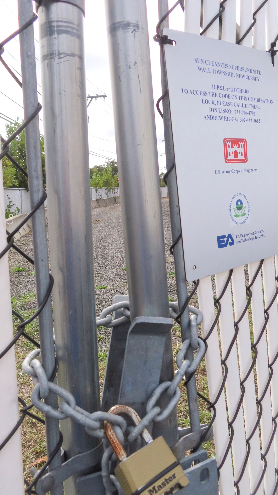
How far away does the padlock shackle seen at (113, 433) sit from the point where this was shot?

about 37.9 cm

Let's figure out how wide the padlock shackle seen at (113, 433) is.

about 3.9 cm

